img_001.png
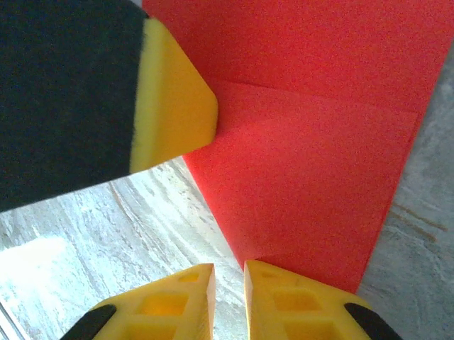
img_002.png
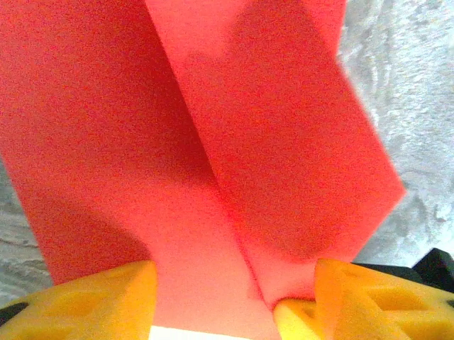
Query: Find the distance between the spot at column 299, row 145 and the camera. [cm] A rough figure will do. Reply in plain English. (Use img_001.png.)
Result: The spot at column 299, row 145 lies at roughly 8 cm from the camera.
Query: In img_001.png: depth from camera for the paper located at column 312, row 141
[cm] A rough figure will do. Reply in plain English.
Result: Seen from the camera, the paper located at column 312, row 141 lies at a depth of 8 cm.
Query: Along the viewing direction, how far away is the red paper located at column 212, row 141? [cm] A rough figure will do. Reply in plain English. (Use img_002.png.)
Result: The estimated depth of the red paper located at column 212, row 141 from the camera is 8 cm.
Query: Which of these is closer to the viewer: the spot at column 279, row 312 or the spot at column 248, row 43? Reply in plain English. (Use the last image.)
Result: Of the two, the spot at column 279, row 312 and the spot at column 248, row 43, the one nearest the camera is the spot at column 248, row 43.
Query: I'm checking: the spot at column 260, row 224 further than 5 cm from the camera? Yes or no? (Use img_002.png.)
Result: Yes
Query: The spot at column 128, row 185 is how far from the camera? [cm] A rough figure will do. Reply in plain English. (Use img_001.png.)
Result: Measured from the camera, the spot at column 128, row 185 is 13 cm away.
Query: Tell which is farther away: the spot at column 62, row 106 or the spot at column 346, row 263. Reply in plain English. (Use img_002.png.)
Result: When the spot at column 62, row 106 and the spot at column 346, row 263 are compared by camera distance, the farther is the spot at column 346, row 263.
